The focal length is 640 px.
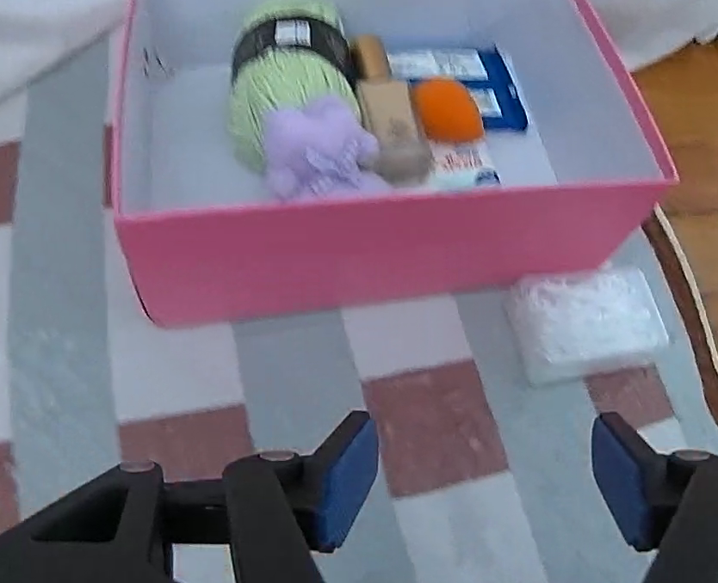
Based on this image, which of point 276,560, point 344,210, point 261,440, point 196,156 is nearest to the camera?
point 276,560

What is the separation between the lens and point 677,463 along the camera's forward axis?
0.10 meters

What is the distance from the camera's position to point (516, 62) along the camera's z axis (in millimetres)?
467

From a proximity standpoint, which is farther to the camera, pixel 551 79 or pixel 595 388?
pixel 551 79

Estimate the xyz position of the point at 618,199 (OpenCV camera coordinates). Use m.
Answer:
(0.136, -0.049, 0.316)

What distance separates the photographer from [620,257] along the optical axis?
417 millimetres

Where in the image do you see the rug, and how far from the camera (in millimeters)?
(68, 347), 339 millimeters

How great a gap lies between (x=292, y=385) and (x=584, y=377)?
0.17m

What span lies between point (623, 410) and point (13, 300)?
0.38 meters

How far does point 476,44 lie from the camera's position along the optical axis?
468 millimetres

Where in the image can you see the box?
(378, 254)

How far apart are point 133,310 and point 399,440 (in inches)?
6.55

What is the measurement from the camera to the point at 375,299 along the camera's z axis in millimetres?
371

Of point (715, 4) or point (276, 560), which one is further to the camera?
point (715, 4)

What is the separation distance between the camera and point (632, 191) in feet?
1.02

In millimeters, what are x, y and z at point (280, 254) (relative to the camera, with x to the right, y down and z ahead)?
(-38, -18, 302)

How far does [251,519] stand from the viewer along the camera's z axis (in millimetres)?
84

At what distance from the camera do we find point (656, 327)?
14.22 inches

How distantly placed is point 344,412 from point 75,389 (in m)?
0.15
